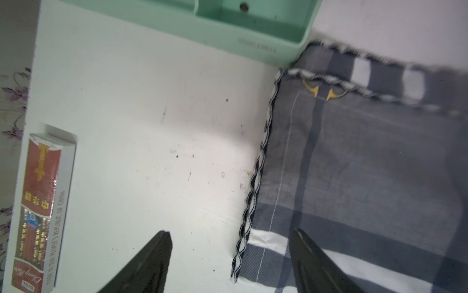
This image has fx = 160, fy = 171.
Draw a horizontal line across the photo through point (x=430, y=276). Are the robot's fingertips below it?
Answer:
No.
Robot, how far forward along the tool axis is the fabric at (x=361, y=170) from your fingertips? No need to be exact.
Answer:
The fabric at (x=361, y=170): 6 cm.
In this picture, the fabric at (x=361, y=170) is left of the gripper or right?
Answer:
Hmm, right.
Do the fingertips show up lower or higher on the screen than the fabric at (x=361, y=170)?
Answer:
The fingertips are lower in the photo.
